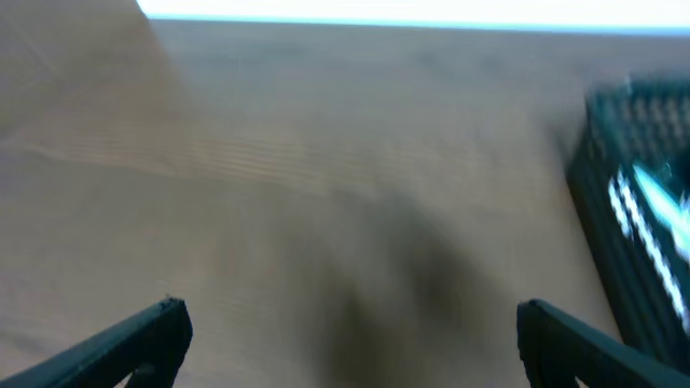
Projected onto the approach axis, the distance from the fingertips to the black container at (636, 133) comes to 234 millimetres.
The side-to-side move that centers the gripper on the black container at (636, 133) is 260 millimetres right.
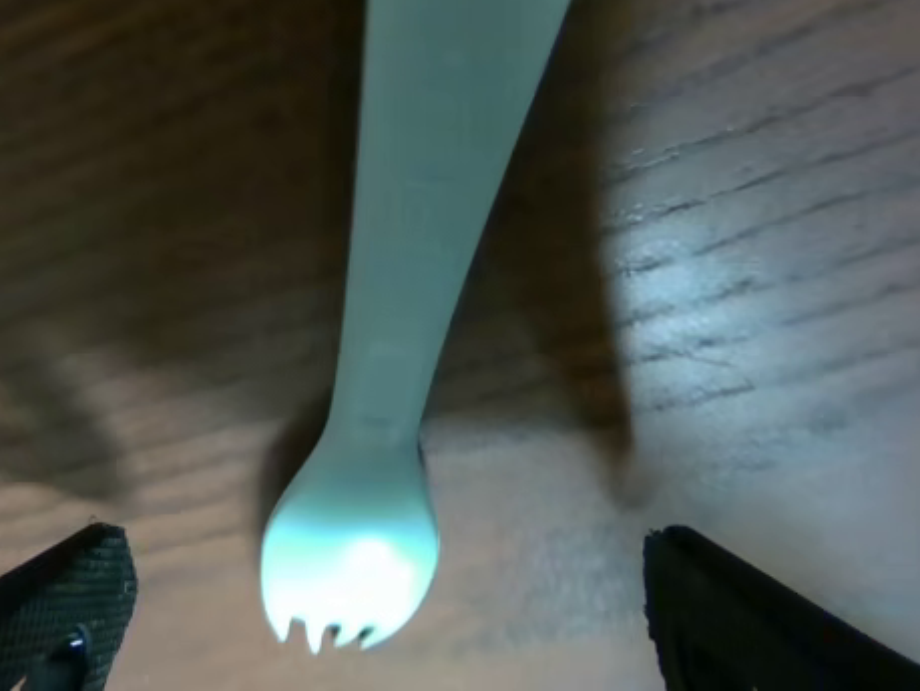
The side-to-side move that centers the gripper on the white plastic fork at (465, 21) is 10 millimetres right.
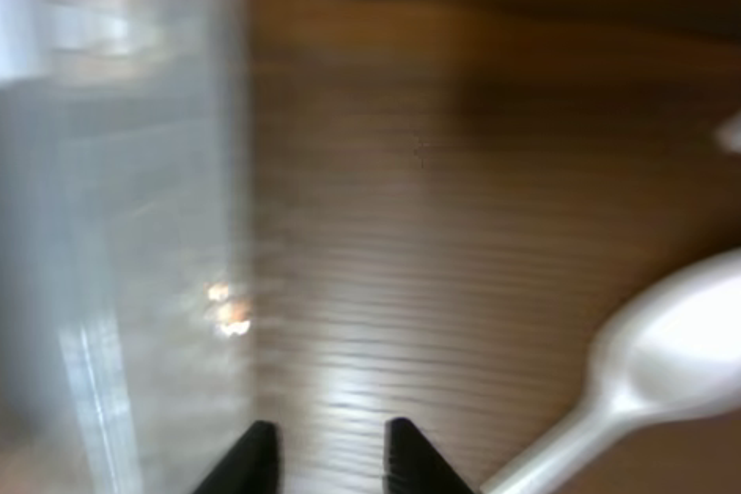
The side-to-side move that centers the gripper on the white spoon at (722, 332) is 121 millimetres right.
